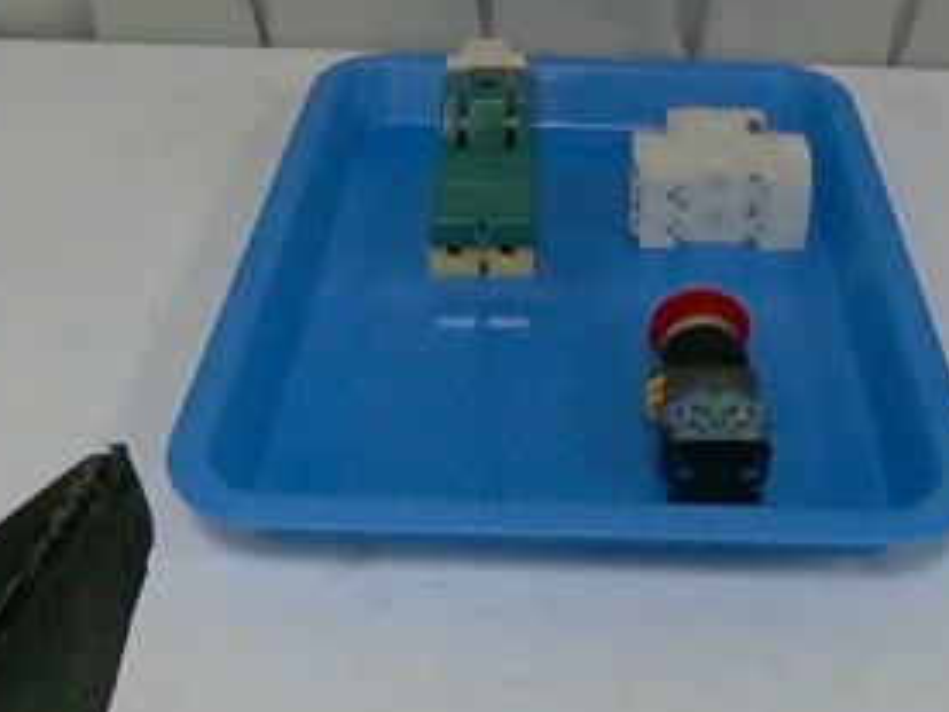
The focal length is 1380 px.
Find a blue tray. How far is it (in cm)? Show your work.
Pixel: (376, 397)
Endpoints: (232, 293), (927, 311)
Size in pixels = sqrt((927 - 232)**2 + (311 - 293)**2) = 695 px
Actual size ~ 25.9 cm
Depth = focal length * actual size / size in pixels = 1380 * 25.9 / 695 = 51.4 cm
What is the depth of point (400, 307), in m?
0.562
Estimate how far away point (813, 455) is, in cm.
48.7
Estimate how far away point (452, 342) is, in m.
0.543
